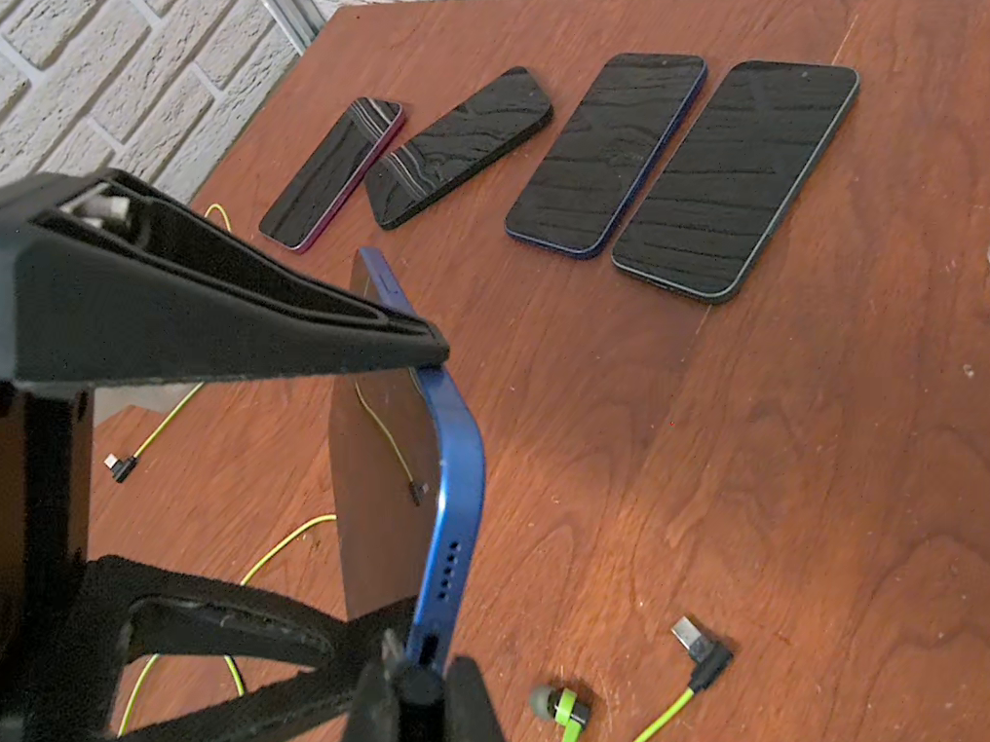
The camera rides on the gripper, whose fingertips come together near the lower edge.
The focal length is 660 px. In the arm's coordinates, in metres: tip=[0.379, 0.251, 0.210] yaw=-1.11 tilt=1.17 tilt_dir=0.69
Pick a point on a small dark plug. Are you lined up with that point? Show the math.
Small dark plug: pixel (420, 690)
Going straight down, the gripper lands at: (429, 702)
Gap right in the image ≈ 0.006 m
Gap up in the image ≈ -0.001 m
Image right, in the arm's axes = (cos(yaw), sin(yaw)) = (cos(-1.11), sin(-1.11)) = (0.445, -0.896)
Image up, in the arm's axes = (-sin(yaw), cos(yaw)) = (0.896, 0.445)
Move = gap right × image right + gap up × image up = 0.006 × (0.445, -0.896) + (-0.001) × (0.896, 0.445) = (0.002, -0.006) m
Goal = tip + move = (0.379, 0.251) + (0.002, -0.006) = (0.381, 0.245) m
Distance to move = √(0.002² + (-0.006)²) = 0.006 m
Lined up (within 0.02 m)? 0.006 < 0.02, so yes
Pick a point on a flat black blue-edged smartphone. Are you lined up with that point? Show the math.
Flat black blue-edged smartphone: pixel (459, 481)
Going straight down, the gripper lands at: (429, 702)
Gap right in the image ≈ 0.005 m
Gap up in the image ≈ 0.032 m
Image right, in the arm's axes = (cos(yaw), sin(yaw)) = (cos(-1.11), sin(-1.11)) = (0.445, -0.896)
Image up, in the arm's axes = (-sin(yaw), cos(yaw)) = (0.896, 0.445)
Move = gap right × image right + gap up × image up = 0.005 × (0.445, -0.896) + 0.032 × (0.896, 0.445) = (0.031, 0.010) m
Goal = tip + move = (0.379, 0.251) + (0.031, 0.010) = (0.410, 0.261) m
Distance to move = √(0.031² + 0.010²) = 0.033 m
Lined up (within 0.02 m)? 0.033 ≥ 0.02, so no
